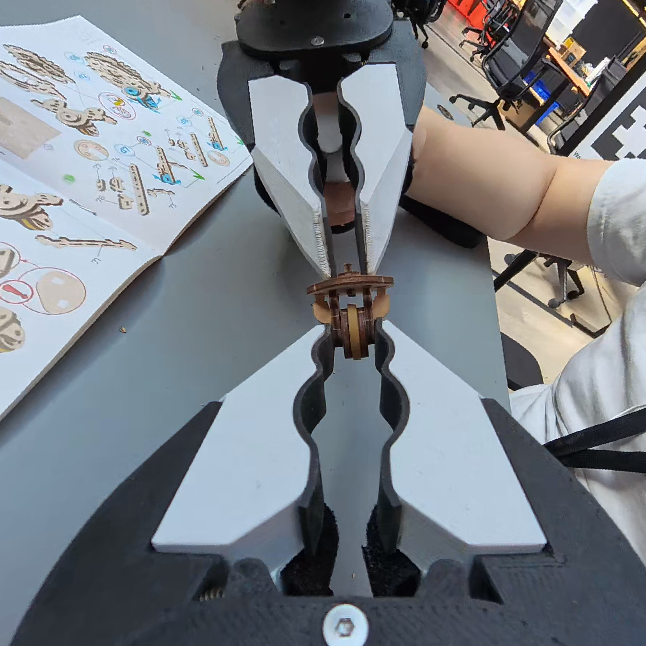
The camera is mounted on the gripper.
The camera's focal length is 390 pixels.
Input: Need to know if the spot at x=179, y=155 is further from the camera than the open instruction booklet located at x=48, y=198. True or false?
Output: true
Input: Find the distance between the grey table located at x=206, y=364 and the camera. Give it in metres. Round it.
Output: around 0.19 m
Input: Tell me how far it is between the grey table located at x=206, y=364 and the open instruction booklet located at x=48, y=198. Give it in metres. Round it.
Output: around 0.10 m
